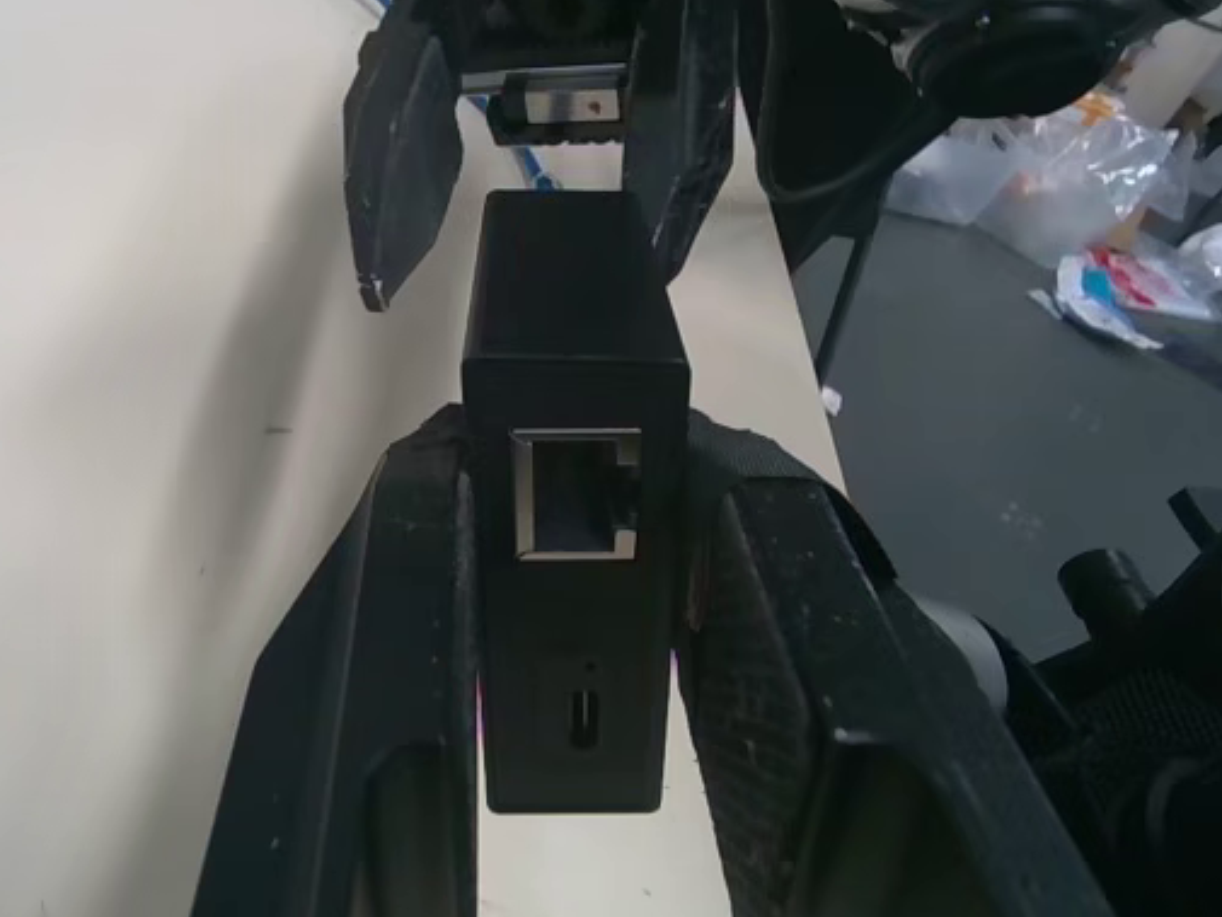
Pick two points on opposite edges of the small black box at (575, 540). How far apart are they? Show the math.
Actual span ≈ 6.6 cm
Endpoints: (575, 194), (575, 811)
Span in pixels = 811 - 194 = 617 px
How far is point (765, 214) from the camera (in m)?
0.420
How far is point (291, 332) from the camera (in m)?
0.272
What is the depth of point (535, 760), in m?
0.094
